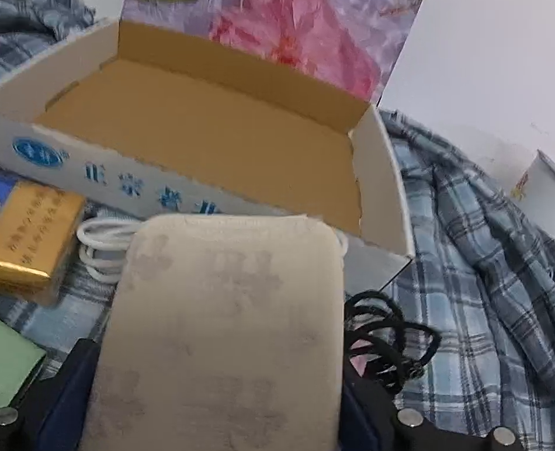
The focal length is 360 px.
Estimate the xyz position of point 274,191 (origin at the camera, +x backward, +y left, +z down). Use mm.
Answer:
(-219, 1, -21)

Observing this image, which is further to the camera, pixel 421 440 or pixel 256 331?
pixel 256 331

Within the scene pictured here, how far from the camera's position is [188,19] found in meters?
0.322

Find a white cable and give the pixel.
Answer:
[100,246]

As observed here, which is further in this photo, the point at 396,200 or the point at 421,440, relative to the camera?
the point at 396,200

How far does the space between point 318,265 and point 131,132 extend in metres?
0.166

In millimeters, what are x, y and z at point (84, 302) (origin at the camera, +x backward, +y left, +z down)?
(-126, 76, 31)

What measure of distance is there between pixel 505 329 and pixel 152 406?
25.3cm

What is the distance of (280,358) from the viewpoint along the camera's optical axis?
0.087 metres

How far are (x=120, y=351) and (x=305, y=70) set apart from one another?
32.1 centimetres

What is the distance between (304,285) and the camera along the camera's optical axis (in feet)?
0.321

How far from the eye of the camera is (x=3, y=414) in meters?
0.056

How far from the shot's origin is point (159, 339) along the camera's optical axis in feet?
0.288

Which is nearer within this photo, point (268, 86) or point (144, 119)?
point (144, 119)

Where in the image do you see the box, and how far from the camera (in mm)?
[147, 179], 146 mm

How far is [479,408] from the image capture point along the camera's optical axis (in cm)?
16.1

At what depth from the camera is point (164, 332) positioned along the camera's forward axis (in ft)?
0.292

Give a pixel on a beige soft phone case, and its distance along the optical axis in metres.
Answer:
[217,387], 0.082 metres

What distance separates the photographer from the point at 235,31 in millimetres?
325

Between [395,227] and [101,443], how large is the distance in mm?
170
